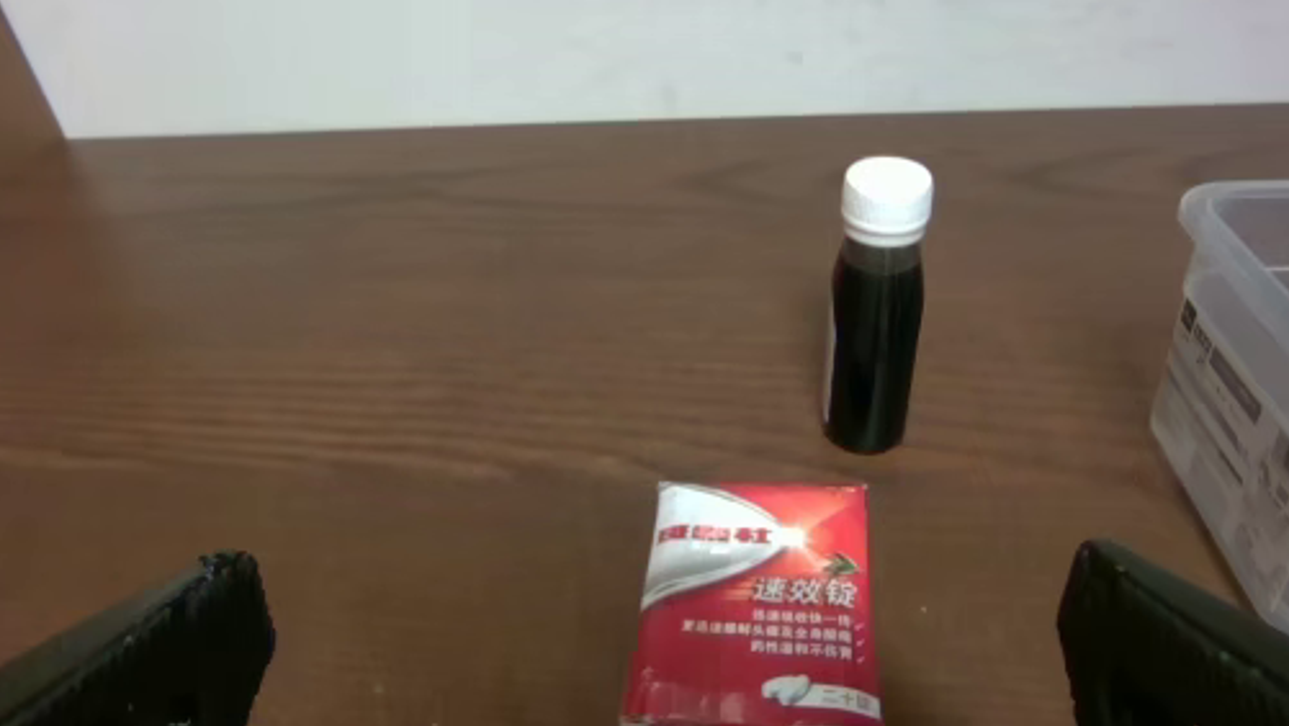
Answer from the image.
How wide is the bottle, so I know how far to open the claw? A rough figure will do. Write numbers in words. thirty-one millimetres
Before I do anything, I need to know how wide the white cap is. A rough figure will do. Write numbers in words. twenty-eight millimetres
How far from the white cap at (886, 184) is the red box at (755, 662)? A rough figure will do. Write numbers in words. one hundred fifty-five millimetres
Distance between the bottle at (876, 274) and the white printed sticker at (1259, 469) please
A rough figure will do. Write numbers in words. one hundred thirty-one millimetres
